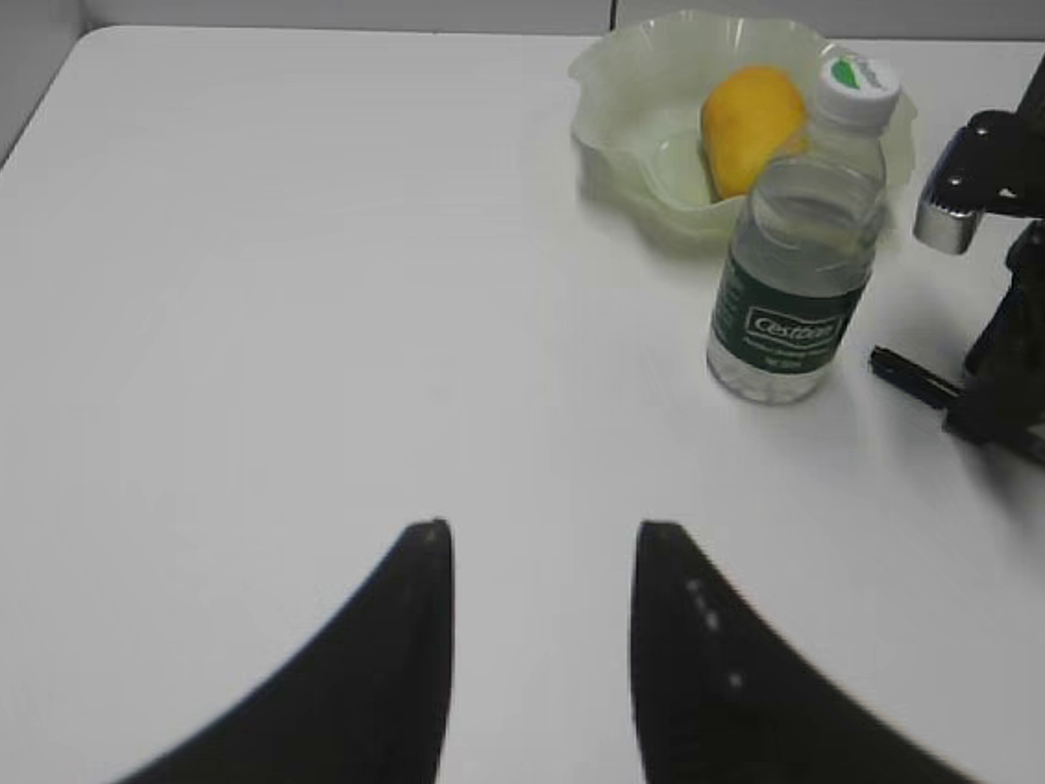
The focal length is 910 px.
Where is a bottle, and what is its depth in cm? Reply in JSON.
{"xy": [807, 230], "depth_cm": 37.9}
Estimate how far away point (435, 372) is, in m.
0.46
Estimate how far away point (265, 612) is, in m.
0.37
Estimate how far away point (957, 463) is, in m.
0.44
